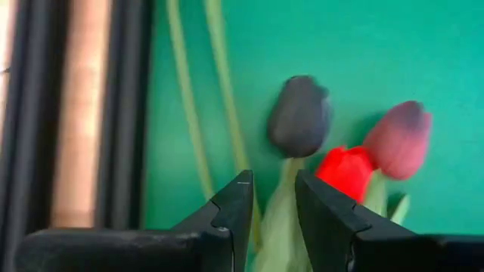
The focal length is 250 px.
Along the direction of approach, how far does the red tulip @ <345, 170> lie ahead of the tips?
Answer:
0.8 inches.
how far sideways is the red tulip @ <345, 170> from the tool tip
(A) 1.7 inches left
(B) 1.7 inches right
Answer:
(B) 1.7 inches right
